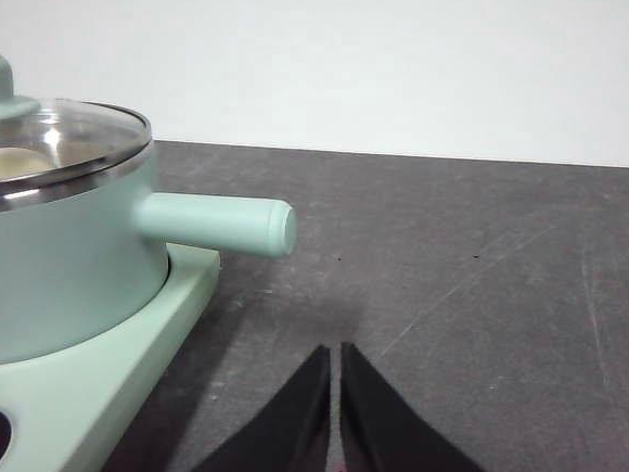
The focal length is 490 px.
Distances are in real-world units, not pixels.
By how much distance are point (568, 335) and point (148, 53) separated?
25.59 inches

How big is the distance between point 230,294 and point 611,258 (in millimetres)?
350

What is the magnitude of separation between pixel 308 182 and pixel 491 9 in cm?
31.9

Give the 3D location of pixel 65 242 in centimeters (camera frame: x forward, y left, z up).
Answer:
(23.6, 11.7, -0.3)

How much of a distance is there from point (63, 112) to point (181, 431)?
198 millimetres

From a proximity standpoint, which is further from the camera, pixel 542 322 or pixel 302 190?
pixel 302 190

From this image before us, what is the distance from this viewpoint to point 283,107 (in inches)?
28.22

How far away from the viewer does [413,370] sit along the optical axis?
0.32m

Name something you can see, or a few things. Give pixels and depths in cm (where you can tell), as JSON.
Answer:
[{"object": "pale cream bun", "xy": [10, 164]}, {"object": "steamer", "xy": [65, 257], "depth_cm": 23.9}, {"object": "pot handle", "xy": [221, 222], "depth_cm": 25.5}]

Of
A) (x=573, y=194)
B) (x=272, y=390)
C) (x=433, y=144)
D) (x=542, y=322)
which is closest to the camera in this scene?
(x=272, y=390)

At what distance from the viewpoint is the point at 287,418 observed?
85 mm

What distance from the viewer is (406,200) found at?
1.874ft

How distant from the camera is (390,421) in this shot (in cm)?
8.2

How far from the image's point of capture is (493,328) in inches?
14.11

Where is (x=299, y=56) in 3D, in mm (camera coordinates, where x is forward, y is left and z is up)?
(682, 20, 247)

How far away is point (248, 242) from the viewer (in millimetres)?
253

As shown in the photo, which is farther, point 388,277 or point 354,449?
point 388,277

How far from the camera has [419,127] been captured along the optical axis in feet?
2.29
